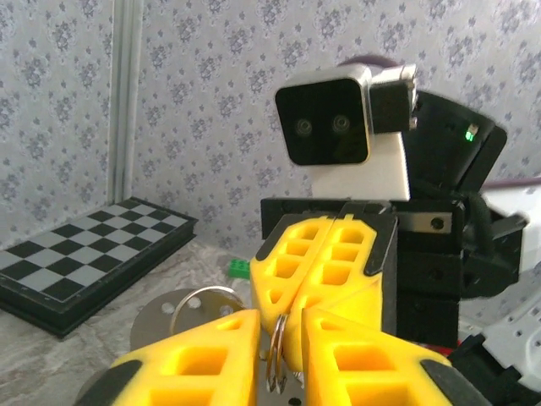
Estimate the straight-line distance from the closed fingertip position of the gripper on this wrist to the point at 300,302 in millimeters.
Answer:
17

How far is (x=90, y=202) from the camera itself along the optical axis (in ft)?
2.581

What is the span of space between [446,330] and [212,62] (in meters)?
0.679

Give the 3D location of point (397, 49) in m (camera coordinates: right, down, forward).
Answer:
(0.222, -0.278, 0.594)

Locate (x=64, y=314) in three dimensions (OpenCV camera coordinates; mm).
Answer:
(-276, 145, 431)

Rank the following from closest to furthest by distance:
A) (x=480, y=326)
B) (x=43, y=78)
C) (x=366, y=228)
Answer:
(x=366, y=228) → (x=43, y=78) → (x=480, y=326)

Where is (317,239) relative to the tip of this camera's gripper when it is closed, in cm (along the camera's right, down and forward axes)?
(1.6, -2.0, 4.3)

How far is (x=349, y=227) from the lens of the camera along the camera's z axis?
0.139 m

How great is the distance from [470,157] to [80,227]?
25.22 inches

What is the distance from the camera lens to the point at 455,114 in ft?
0.652

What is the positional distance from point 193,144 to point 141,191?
20.2cm

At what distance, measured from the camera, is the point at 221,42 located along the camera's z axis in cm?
67.5

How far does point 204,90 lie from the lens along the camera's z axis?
71.6cm

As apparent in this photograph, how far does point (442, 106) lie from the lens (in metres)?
0.201

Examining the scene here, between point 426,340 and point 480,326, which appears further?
point 480,326

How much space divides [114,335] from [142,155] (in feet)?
1.538

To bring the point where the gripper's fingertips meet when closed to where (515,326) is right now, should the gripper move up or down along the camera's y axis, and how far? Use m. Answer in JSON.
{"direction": "down", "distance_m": 0.101}

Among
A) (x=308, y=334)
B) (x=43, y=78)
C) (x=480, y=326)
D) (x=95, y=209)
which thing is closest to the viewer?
(x=308, y=334)

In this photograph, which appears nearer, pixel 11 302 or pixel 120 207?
pixel 11 302

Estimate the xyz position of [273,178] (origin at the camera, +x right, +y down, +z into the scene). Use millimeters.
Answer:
(-3, -56, 734)

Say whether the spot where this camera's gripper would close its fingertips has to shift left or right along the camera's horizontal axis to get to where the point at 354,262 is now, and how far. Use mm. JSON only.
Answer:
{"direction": "right", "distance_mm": 27}

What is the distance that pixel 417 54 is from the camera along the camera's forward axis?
58.8 cm

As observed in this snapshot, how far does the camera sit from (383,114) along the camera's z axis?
5.74 inches

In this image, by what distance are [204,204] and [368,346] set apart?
75.6 centimetres

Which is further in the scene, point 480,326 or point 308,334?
point 480,326

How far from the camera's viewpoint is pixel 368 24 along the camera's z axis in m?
0.594
